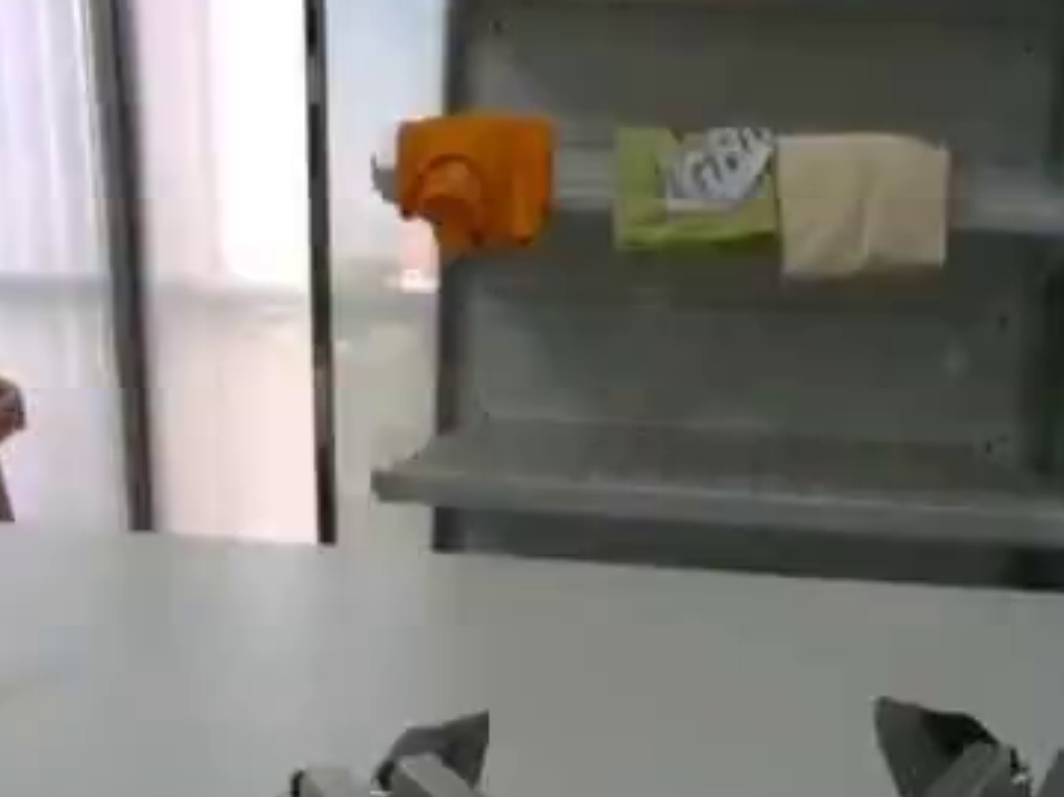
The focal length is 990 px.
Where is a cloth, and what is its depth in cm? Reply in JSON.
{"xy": [863, 182], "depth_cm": 110.8}
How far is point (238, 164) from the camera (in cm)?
177.2
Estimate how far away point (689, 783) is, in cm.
38.3
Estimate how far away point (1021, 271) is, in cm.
145.7
